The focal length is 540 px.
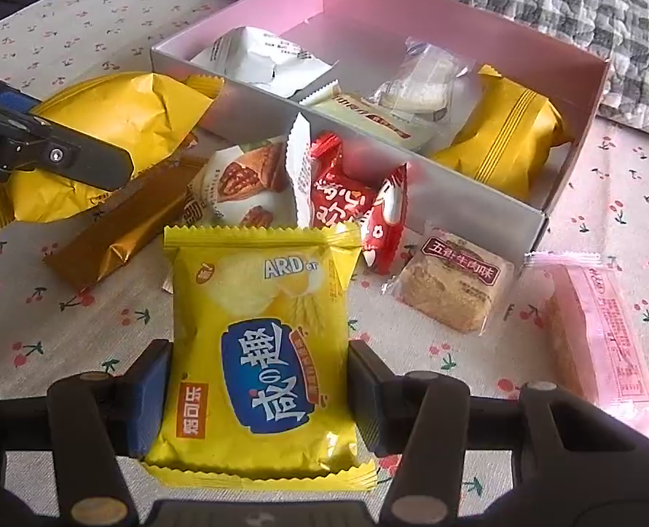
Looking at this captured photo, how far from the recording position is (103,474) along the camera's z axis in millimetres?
62

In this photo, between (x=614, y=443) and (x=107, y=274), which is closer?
(x=614, y=443)

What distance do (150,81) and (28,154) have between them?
0.268 ft

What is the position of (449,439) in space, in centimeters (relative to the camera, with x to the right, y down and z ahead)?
(1.9, 2.6, 7.7)

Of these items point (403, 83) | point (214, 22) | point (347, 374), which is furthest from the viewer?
point (214, 22)

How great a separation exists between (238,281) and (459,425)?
70mm

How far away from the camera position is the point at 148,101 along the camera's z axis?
0.686 ft

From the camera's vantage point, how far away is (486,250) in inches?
9.39

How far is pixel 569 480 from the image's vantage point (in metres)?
0.062

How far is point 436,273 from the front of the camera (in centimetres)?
22.7

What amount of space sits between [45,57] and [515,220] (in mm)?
397

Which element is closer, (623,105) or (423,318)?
(423,318)

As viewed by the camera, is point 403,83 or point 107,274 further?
point 403,83

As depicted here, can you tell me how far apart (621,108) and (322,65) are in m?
0.226

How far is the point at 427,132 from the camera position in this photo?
11.37 inches

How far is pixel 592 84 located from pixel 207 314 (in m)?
0.332

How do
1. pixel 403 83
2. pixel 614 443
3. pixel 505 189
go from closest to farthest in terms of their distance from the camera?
pixel 614 443 < pixel 505 189 < pixel 403 83

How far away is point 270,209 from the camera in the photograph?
0.693 ft

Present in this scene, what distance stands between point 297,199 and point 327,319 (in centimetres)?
9.3

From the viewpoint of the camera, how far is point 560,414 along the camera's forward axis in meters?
0.084

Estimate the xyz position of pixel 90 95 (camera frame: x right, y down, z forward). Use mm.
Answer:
(-94, -68, 199)

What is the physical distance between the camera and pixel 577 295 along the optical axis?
21.0 cm

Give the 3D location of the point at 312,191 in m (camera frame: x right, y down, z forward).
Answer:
(-0.005, -0.033, 0.244)
